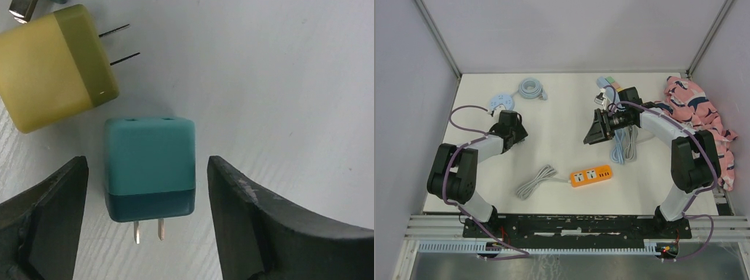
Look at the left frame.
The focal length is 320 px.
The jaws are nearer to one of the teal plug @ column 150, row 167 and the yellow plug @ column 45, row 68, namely the teal plug.
